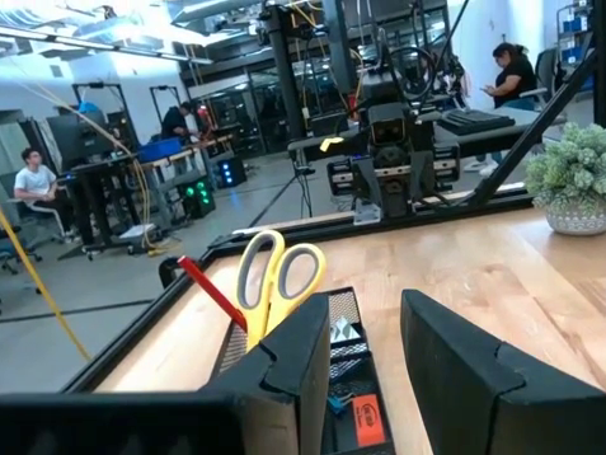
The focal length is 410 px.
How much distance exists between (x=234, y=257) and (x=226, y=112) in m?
4.86

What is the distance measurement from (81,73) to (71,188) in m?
1.71

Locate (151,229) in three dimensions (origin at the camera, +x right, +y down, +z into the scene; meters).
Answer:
(-1.495, 0.020, 4.153)

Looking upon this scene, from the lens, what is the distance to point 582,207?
0.50 metres

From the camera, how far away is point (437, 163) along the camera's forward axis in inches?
21.85

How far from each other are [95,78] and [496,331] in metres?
5.64

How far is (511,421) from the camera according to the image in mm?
53

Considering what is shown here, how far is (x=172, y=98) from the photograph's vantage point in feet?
17.41

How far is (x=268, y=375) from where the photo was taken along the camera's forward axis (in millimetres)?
63

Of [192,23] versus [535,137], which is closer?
[535,137]

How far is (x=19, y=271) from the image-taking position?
4082mm

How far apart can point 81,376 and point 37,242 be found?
4829mm

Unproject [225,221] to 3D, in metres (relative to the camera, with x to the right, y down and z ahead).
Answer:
(-0.827, -0.060, 4.473)

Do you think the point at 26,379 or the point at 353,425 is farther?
the point at 26,379

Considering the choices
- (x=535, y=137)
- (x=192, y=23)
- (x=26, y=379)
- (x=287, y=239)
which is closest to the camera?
(x=535, y=137)

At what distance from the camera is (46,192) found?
4047 mm

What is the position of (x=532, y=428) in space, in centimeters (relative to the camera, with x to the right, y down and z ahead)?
(2.8, 2.5, 4.8)

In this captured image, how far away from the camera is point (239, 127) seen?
538.1cm

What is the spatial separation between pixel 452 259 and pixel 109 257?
4.24 meters

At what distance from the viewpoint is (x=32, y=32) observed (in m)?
4.42

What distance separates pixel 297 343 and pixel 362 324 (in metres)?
0.41

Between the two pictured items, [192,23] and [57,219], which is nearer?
[57,219]

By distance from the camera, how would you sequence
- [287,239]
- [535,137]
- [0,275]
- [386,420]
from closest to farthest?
[386,420]
[535,137]
[287,239]
[0,275]
